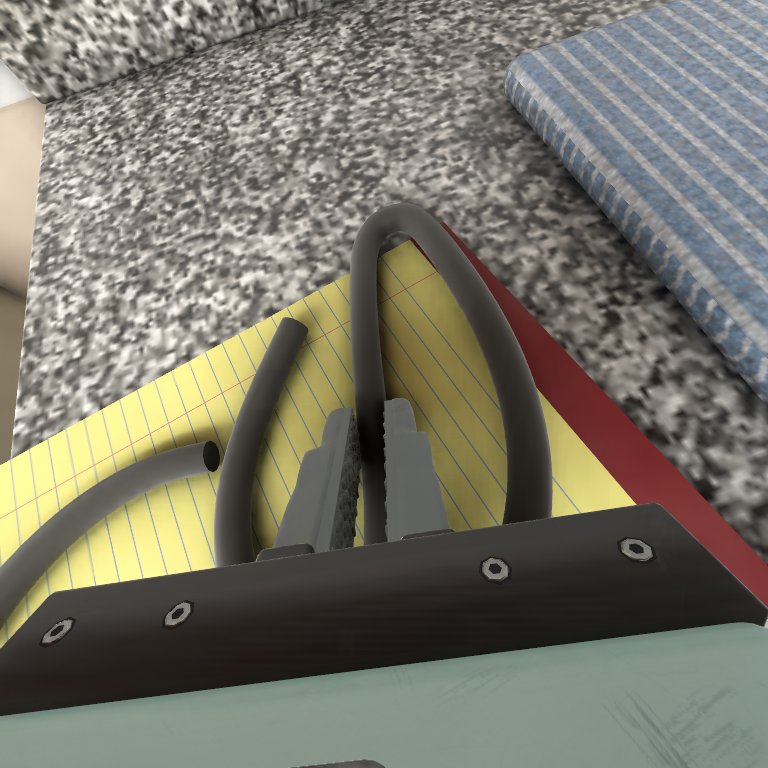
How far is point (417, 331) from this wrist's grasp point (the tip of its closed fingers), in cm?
5.5

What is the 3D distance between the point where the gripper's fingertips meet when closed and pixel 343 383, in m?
0.031

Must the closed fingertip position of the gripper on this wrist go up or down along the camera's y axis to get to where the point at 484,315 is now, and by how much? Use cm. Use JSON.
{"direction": "up", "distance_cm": 4.4}

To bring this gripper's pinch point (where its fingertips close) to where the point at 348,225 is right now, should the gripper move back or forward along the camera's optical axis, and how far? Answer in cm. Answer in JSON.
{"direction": "forward", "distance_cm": 7.0}

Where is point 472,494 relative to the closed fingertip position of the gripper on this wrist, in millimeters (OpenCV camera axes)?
(41, 28, -6)

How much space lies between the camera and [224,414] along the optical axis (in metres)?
0.174

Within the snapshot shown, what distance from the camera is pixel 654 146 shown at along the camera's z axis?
0.183 metres

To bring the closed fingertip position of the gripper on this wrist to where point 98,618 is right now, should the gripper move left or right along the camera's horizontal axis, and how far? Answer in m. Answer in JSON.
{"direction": "left", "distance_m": 0.043}

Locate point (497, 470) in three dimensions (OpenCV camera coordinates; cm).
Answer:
(4.7, 3.6, 14.9)

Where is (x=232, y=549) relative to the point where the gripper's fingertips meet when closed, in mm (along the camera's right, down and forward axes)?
(-52, 45, -17)

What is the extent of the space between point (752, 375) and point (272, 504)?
0.678ft

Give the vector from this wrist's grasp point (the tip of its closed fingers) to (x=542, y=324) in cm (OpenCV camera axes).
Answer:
(8.4, -4.7, 2.8)

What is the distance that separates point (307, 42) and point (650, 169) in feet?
0.991

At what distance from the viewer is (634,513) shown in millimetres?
59

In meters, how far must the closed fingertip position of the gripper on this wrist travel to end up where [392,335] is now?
0.050

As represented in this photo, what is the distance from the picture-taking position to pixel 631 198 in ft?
0.580

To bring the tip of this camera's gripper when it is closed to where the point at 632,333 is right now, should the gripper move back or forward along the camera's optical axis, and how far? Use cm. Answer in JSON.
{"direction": "forward", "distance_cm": 2.1}

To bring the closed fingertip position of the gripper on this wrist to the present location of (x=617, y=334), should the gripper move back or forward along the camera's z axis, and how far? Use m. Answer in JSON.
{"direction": "forward", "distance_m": 0.021}

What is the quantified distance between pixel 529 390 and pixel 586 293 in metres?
0.092

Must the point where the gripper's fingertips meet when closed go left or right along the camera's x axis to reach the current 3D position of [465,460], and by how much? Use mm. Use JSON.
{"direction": "right", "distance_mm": 39}
